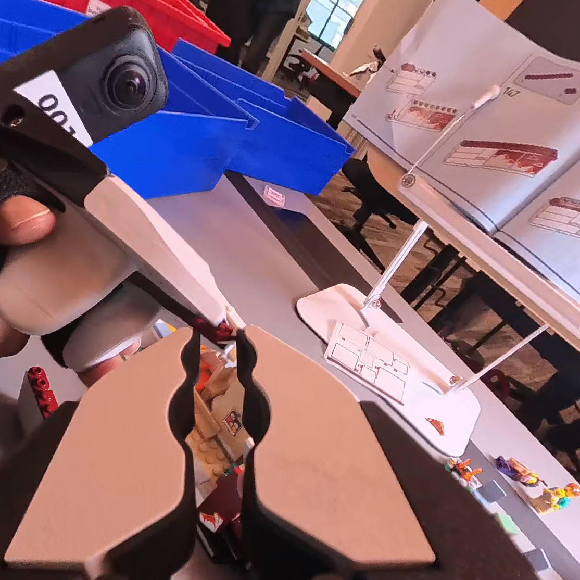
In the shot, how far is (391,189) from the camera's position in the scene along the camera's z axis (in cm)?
45.1

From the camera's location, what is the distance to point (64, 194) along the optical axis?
12.9cm

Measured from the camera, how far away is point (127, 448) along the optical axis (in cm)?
7.4

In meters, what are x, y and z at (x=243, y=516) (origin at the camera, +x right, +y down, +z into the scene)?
(-0.009, 0.042, 0.071)

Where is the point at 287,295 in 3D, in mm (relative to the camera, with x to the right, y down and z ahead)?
(-10, 12, 486)

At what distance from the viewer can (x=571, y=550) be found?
407mm

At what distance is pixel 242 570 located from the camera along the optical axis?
0.205 m

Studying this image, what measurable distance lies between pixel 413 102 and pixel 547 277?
19.5 centimetres

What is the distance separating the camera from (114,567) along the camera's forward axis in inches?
2.13

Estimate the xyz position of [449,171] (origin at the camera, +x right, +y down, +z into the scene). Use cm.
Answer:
(12.9, -9.5, 41.6)

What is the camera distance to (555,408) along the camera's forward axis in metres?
1.918

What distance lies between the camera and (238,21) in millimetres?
3263

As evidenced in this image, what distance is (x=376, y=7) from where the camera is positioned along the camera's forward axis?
193.49 inches
